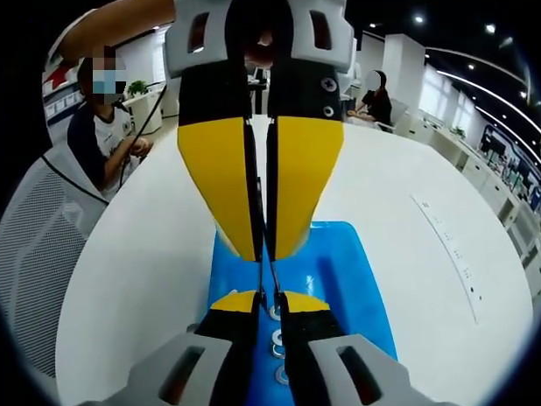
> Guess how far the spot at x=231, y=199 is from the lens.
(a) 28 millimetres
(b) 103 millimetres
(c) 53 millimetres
c
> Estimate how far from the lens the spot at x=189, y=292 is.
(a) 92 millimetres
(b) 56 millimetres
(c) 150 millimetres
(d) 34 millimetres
c
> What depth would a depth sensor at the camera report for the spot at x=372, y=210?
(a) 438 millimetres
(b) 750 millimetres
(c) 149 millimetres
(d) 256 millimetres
d
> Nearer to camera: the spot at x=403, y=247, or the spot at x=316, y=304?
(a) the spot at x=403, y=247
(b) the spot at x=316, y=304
b
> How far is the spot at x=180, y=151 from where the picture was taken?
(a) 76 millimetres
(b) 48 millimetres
b
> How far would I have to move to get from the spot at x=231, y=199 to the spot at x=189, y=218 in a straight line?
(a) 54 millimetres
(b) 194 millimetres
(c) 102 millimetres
b
